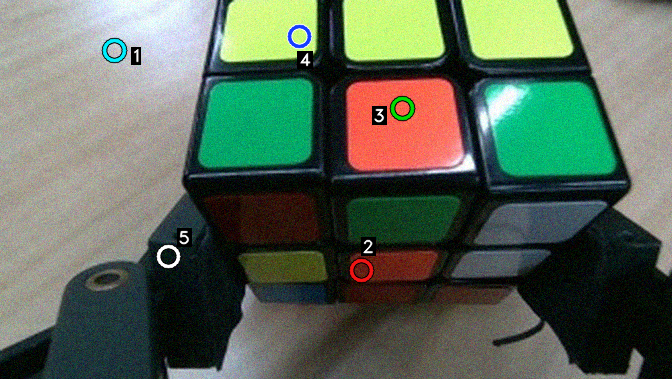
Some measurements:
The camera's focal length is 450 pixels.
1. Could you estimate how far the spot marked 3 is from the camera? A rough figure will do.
Estimated at 6 cm.
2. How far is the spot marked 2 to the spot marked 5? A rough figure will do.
Around 3 cm, point to point.
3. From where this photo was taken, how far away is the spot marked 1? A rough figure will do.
It's roughly 16 cm from the lens.
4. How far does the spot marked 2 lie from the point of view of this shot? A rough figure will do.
About 8 cm from the camera.
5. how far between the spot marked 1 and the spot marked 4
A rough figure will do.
That's roughly 12 cm.
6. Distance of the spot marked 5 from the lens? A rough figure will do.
It's roughly 7 cm from the lens.
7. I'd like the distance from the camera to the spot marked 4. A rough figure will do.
Roughly 7 cm from the viewpoint.
